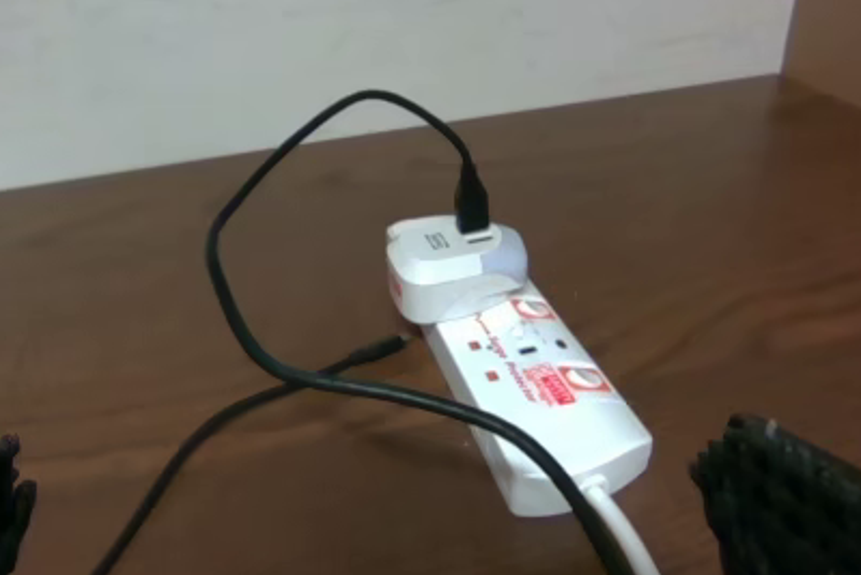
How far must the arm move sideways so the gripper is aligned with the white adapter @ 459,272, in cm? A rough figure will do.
5 right
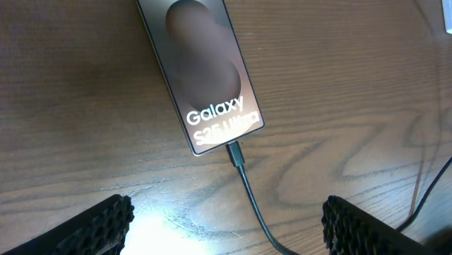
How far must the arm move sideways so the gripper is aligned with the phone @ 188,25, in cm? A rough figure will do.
3 left
